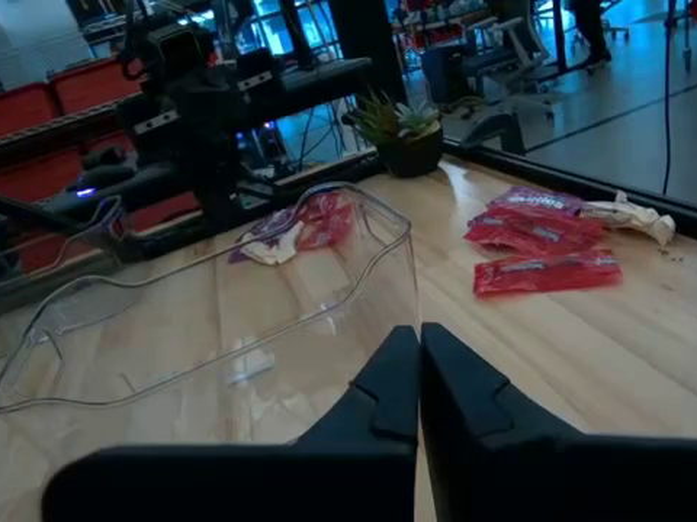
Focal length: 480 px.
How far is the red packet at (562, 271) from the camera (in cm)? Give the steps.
True size ≈ 10.8 cm
Endpoints: (476, 279), (619, 266)
Size in the image = √((619 - 476)² + (279 - 266)²) = 144 px
Depth = focal length · true size / size in the image = 480 · 10.8 / 144 = 36.0 cm
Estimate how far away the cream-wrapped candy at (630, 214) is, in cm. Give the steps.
True size ≈ 7.0 cm
Endpoints: (595, 201), (674, 231)
Size in the image = √((674 - 595)² + (231 - 201)²) = 85 px
Depth = focal length · true size / size in the image = 480 · 7.0 / 85 = 39.5 cm
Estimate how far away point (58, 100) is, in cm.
234.1
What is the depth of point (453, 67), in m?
4.893
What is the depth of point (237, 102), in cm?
52.9
